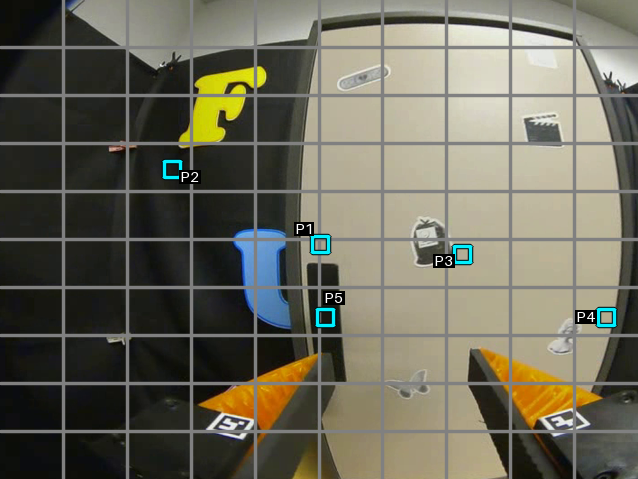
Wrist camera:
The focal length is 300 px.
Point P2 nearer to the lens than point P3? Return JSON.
{"estimate": false}

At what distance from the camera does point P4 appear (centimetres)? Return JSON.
{"estimate_cm": 19.4}

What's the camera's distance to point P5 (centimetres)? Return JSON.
{"estimate_cm": 29.5}

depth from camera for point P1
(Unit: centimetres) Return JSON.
{"estimate_cm": 29.5}

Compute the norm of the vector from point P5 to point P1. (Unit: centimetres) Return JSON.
{"estimate_cm": 8.6}

